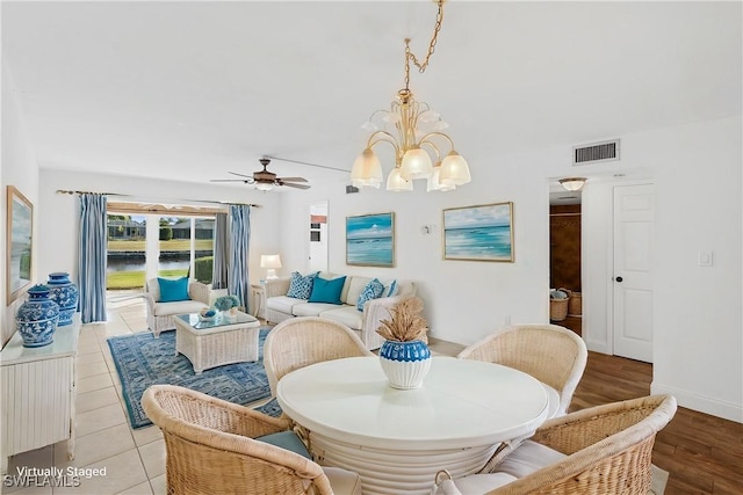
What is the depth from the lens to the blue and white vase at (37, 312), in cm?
229.1
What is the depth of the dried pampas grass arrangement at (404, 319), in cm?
155.4
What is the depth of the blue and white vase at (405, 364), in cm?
150.9
